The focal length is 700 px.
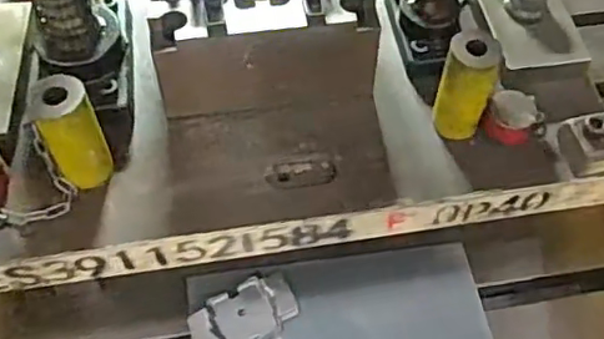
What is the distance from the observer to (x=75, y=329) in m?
0.645

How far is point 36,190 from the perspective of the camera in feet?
1.884

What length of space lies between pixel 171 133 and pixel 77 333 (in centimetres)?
20.4

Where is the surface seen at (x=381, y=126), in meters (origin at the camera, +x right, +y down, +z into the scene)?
(0.069, -0.038, 0.606)

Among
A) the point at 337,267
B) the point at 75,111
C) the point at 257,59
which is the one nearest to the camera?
the point at 75,111

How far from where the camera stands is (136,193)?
560 mm

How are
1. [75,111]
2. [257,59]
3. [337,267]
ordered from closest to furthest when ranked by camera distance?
[75,111] → [257,59] → [337,267]

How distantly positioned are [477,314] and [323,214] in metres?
0.184

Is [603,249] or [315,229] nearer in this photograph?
[315,229]

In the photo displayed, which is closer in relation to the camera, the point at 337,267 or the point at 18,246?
the point at 18,246

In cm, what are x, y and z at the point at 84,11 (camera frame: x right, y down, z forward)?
(-17.7, -12.9, 57.0)

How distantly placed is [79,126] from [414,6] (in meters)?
0.306

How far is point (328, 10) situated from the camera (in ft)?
1.773

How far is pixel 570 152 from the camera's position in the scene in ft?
1.884

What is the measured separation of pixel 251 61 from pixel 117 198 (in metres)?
0.151

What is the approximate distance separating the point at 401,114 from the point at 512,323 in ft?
0.740

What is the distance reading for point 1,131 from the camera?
57.4 cm

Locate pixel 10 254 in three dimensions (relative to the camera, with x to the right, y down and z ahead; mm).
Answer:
(-218, 63, 541)

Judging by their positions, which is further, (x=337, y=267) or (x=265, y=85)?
(x=337, y=267)

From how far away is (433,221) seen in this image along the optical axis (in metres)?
0.590

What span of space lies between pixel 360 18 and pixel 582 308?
34.4 cm

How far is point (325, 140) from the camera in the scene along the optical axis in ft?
1.976

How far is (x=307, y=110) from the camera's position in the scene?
1.983 feet
